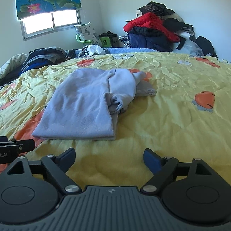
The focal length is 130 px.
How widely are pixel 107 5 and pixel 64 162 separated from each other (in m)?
2.964

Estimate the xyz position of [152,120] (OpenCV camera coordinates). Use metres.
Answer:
(0.058, 0.007, 0.205)

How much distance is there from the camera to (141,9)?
131.0cm

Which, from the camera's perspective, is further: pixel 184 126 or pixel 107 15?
pixel 107 15

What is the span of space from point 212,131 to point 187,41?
1613 mm

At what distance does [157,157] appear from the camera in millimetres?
107

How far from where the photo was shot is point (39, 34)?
156.6 centimetres

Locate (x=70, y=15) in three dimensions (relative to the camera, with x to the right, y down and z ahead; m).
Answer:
(-0.802, -1.862, 1.805)

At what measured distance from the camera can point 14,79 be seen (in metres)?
0.716

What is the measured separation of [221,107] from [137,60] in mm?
395

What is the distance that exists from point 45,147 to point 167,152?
17.5 centimetres

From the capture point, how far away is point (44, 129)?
7.61 inches

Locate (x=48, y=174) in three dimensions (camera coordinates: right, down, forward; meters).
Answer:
(-0.041, 0.036, 0.067)

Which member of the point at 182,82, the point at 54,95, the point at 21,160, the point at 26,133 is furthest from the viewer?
the point at 182,82

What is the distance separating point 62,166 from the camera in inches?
4.16

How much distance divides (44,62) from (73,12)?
2054 millimetres

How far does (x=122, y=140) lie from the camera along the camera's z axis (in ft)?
0.582

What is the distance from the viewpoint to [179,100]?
0.789 feet

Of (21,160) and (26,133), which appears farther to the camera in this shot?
(26,133)

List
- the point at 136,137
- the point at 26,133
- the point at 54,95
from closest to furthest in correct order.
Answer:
1. the point at 136,137
2. the point at 26,133
3. the point at 54,95

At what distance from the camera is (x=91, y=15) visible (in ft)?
6.791

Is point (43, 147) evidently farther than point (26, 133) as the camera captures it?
No

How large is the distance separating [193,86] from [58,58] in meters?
0.734
